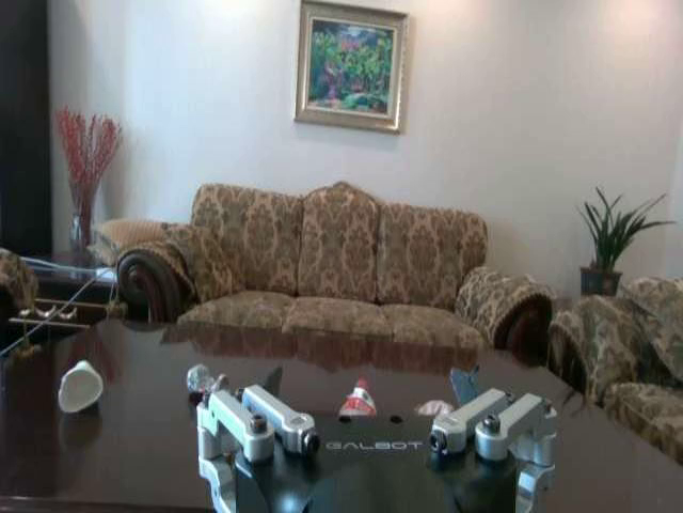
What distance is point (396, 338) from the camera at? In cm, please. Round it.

It's 179 cm away.

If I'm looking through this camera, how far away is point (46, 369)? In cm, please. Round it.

Roughly 94 cm.

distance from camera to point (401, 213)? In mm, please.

Roughly 2430 mm.

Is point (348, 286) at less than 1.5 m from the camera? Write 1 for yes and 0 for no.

0

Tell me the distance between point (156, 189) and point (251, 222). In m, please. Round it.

Roughly 0.87 m.

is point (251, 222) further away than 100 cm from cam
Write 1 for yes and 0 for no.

1

